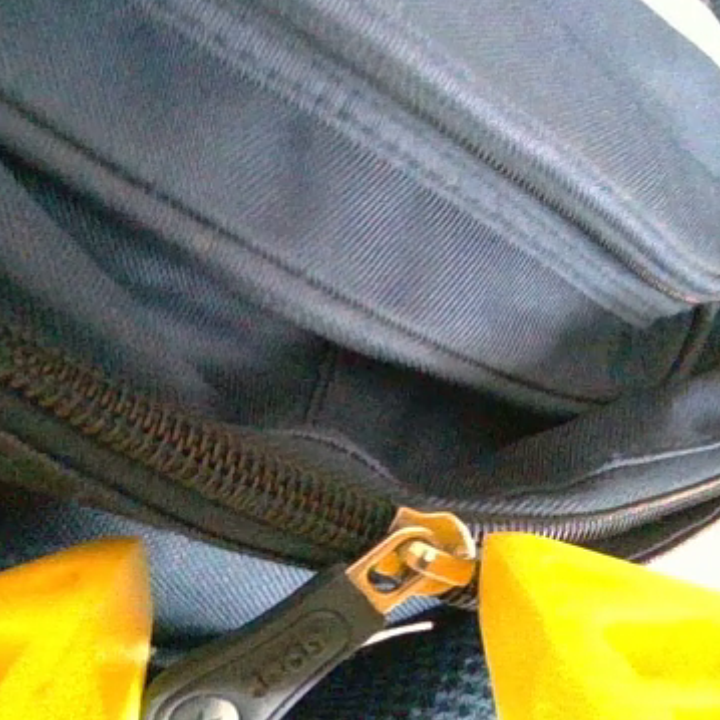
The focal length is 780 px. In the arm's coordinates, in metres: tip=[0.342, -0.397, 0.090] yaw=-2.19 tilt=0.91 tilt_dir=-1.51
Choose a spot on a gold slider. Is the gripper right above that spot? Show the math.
Gold slider: at (426, 560)
Spot straight below the gripper: (316, 569)
Offset right in the image ~ 0.007 m
Offset up in the image ~ 0.002 m
Image right, in the arm's axes = (cos(yaw), sin(yaw)) = (cos(-2.19), sin(-2.19)) = (-0.580, -0.814)
Image up, in the arm's axes = (-sin(yaw), cos(yaw)) = (0.814, -0.580)
Move = offset right * image right + offset up * image up = 0.007 * (-0.580, -0.814) + 0.002 * (0.814, -0.580) = (-0.002, -0.007) m
Target = tip + move = (0.342, -0.397) + (-0.002, -0.007) = (0.340, -0.404) m
Length of the move = sqrt((-0.002)**2 + (-0.007)**2) = 0.007 m
Lined up (within 0.02 m)? 0.007 < 0.02, so yes
